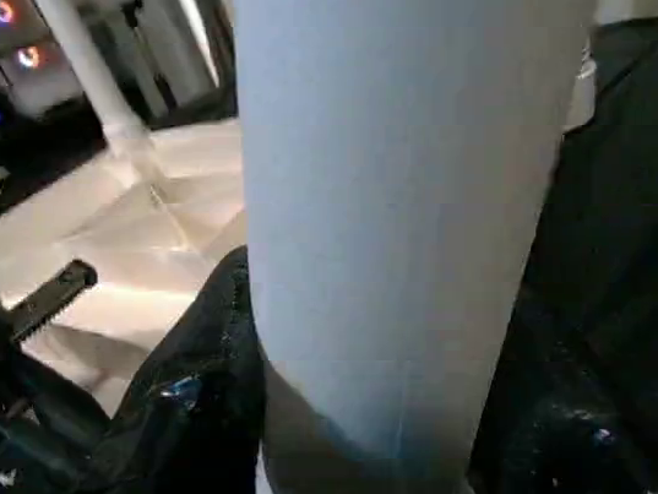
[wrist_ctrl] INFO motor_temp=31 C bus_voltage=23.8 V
Prompt: Compute the depth of the spot at x=363, y=232 in camera coordinates.
Response: 2.1 inches

Prompt: Okay, the spot at x=398, y=489 versus the point at pixel x=401, y=194: which one's closer to the camera?
Response: The point at pixel x=401, y=194

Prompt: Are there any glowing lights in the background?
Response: Yes, there are small reddish glowing lights at the upper left.

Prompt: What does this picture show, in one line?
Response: A close-up of a large pale column-like object between dark gripper parts, with a white pole and a pale surface in the background.

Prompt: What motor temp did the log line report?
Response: The log reports a motor temp of 31 C.

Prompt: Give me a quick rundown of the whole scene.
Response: A big pale column-like object fills the middle of the view, with dark, shiny gripper parts on either side of its lower end. Behind it on the left there's a thin white pole rising from a pale, faceted surface, plus some small glowing lights. The right side is mostly black material.

